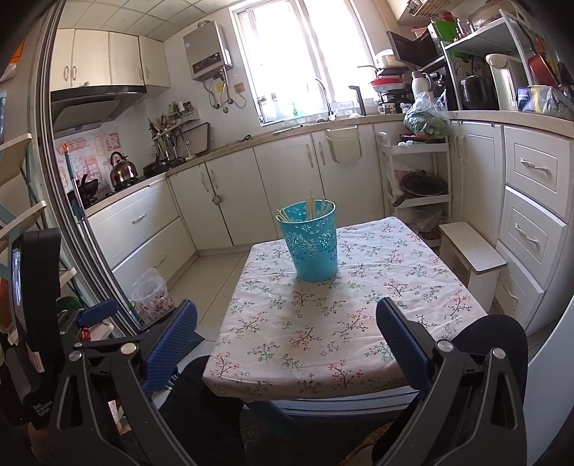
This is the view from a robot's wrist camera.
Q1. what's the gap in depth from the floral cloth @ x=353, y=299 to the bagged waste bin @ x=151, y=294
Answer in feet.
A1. 1.8 feet.

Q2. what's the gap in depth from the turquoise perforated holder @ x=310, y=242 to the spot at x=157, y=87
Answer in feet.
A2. 3.0 feet.

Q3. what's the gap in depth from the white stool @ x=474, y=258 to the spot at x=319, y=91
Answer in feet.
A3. 2.8 feet.

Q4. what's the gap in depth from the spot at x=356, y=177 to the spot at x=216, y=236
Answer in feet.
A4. 1.2 feet.

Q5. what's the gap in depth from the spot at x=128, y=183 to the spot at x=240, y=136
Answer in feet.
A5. 1.3 feet.

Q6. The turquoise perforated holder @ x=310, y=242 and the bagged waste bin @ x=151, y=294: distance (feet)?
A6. 3.0 feet.

